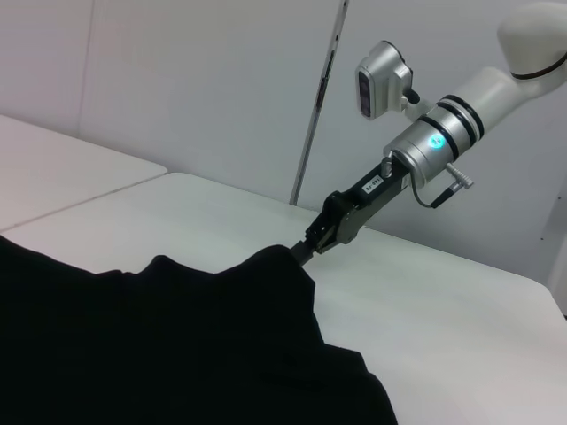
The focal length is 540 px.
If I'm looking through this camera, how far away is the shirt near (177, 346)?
roughly 0.393 m
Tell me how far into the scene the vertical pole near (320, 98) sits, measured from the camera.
roughly 0.808 m
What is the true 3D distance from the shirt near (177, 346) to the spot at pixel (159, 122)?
roughly 0.557 m
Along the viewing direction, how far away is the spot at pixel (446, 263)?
roughly 0.754 m
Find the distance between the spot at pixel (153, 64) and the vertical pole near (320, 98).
roughly 0.271 m
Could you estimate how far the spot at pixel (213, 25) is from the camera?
roughly 0.818 m
